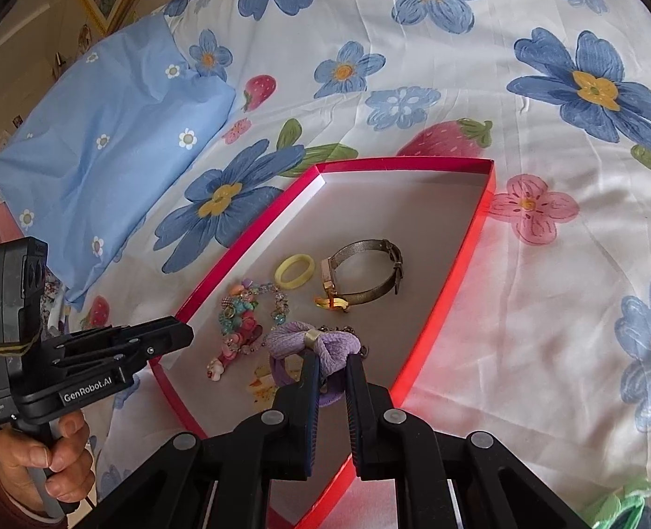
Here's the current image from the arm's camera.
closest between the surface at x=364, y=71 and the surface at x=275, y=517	The surface at x=275, y=517.
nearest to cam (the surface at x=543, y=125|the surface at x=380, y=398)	The surface at x=380, y=398.
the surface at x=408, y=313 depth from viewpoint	17.4 cm.
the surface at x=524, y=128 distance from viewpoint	23.4 cm.
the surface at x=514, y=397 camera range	11.3 cm.
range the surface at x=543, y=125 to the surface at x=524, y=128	2.8 cm.
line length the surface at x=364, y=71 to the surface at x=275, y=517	57.4 cm.
